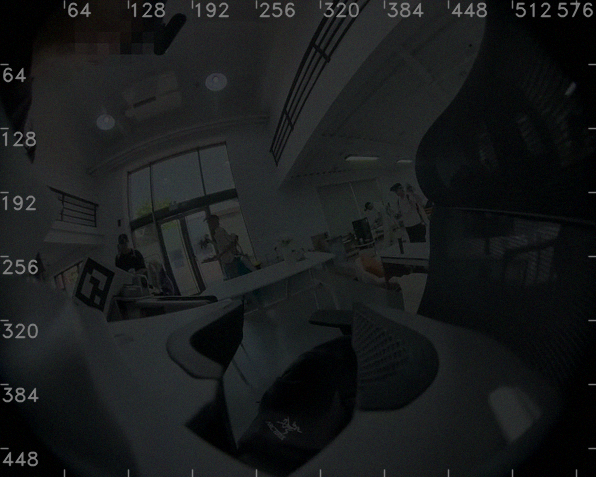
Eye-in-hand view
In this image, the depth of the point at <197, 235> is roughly 3.54 meters.
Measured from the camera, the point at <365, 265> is 1.95 meters away.
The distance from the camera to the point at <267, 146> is 3.96 meters.
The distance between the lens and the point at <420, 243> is 1.27 meters.
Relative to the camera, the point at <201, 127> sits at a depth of 2.93 meters.
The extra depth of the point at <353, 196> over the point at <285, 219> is 0.81 meters.
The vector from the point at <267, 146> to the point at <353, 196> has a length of 3.44 meters.
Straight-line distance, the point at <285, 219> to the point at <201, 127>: 3.74 meters.
